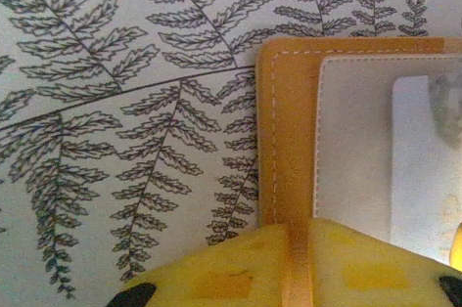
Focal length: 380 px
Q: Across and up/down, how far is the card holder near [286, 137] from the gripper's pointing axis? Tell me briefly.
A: It's 0.3 cm to the left and 2.4 cm up.
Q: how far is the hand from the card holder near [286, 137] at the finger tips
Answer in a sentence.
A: The gap between the jaw tips and the card holder near [286, 137] is about 2.6 cm.
